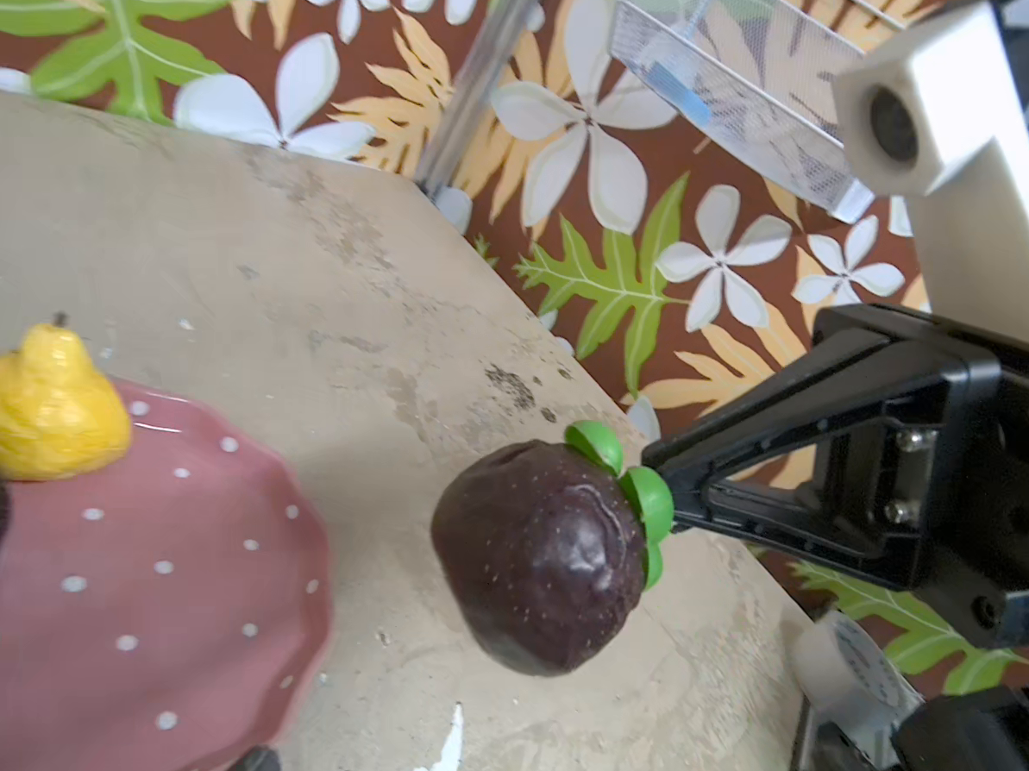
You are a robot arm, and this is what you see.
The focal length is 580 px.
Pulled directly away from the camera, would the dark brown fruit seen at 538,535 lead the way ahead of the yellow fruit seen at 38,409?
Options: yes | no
no
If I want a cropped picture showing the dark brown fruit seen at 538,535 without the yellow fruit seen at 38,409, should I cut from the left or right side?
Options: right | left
left
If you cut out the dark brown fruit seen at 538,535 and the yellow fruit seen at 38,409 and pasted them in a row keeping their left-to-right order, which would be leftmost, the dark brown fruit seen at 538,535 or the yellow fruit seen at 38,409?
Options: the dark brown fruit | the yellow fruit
the yellow fruit
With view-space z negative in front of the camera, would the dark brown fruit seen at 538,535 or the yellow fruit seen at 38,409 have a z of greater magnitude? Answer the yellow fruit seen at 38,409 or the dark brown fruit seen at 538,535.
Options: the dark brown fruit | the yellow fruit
the yellow fruit
